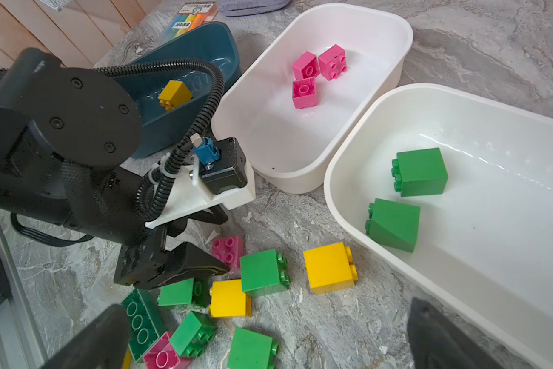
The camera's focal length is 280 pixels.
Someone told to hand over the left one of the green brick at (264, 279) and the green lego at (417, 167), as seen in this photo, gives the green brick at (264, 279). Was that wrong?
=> no
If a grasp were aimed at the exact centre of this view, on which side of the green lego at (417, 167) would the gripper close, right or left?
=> left
